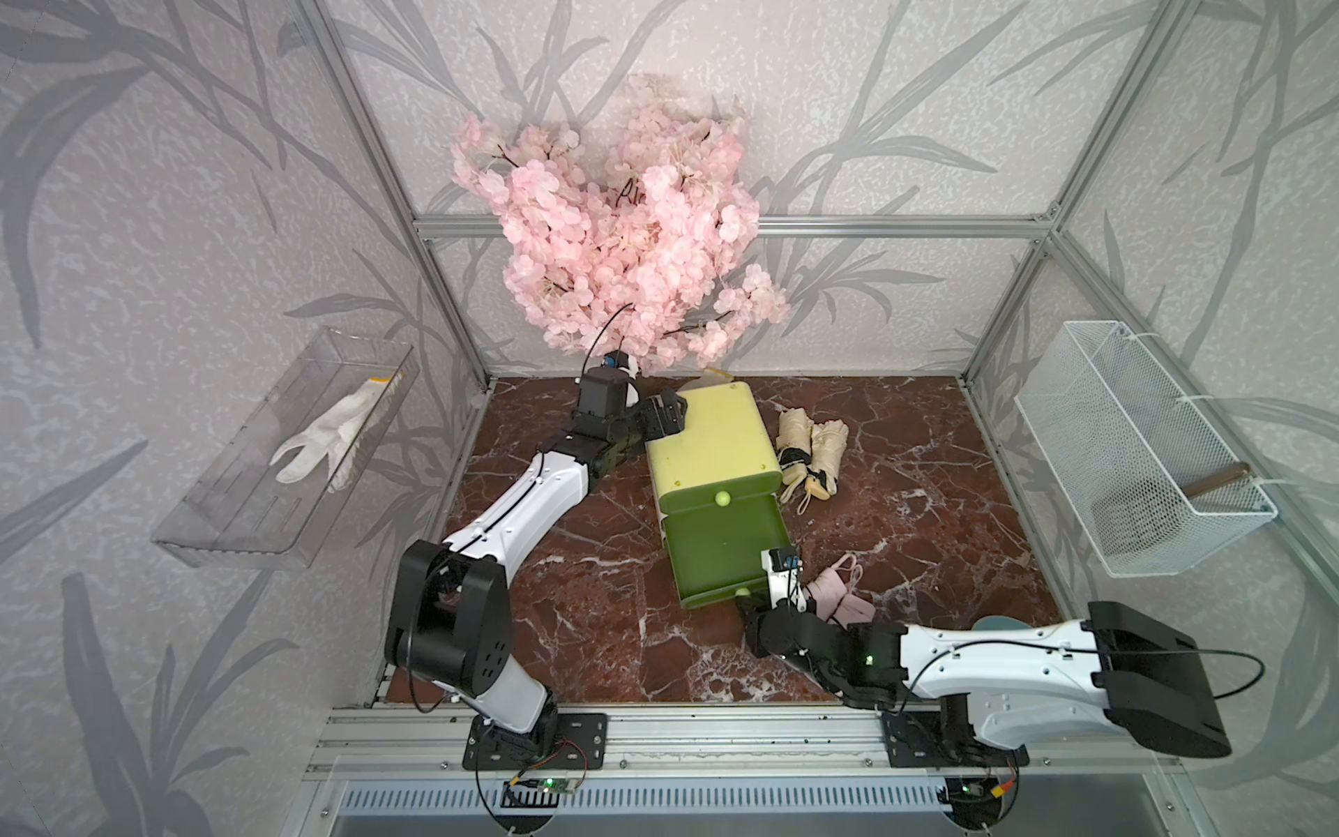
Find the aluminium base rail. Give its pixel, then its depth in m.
(636, 743), 0.765 m
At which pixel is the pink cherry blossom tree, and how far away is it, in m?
(641, 247), 0.713 m
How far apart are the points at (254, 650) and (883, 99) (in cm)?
119.0
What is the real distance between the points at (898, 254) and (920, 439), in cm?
39.5
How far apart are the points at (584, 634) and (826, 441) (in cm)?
57.4
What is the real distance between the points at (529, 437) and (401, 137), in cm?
59.0
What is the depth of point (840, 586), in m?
0.88
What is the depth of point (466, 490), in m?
1.04
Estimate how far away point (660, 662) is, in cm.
82.6
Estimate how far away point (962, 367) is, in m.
1.26
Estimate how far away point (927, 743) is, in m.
0.74
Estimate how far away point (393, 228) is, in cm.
92.9
